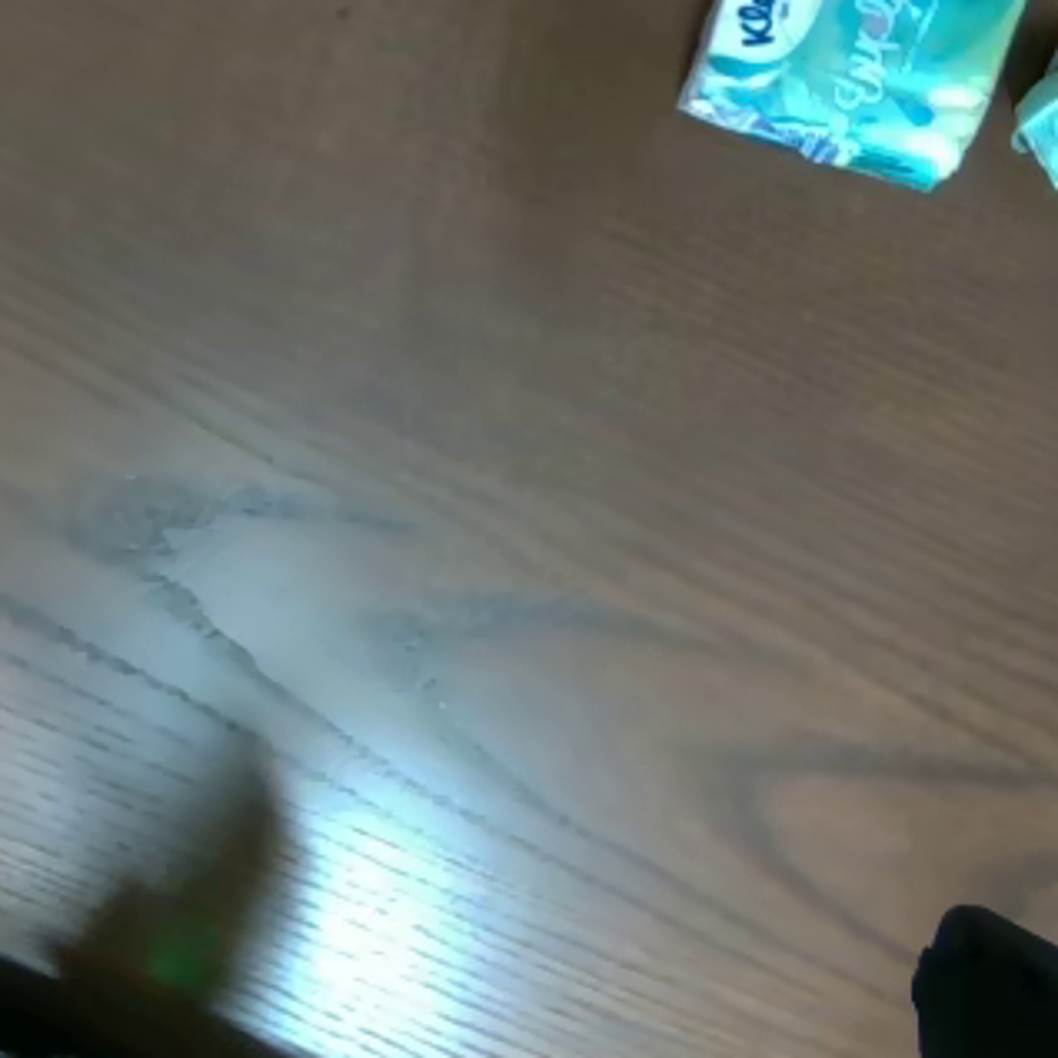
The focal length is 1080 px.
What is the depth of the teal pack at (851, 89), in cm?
26.5
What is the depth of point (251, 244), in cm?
31.3
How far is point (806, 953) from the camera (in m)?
0.353
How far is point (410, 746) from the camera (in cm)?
34.2
